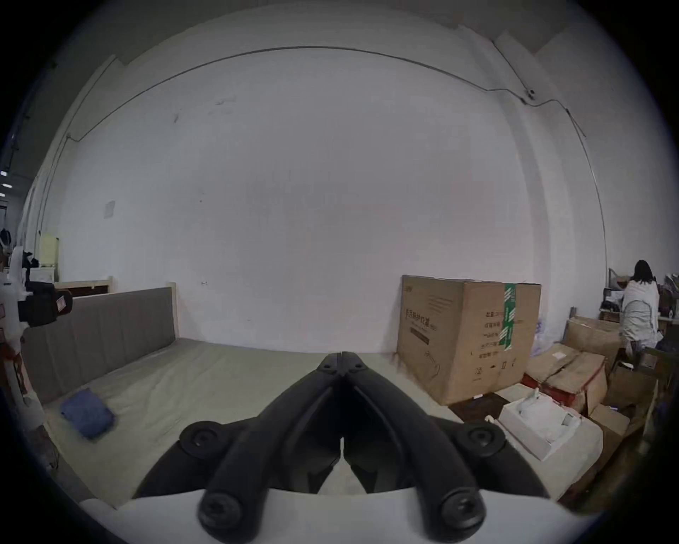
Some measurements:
[request] Is point column 216, row 183 less than 45 cm away from where the picture was taken? Reply YES or NO.
[reply] NO
[request] What's the depth to point column 213, row 245? Use cm. Number only.
[reply] 111.5
[request] What depth would a depth sensor at the camera report for point column 412, row 160? Use cm. Number only.
[reply] 120.2
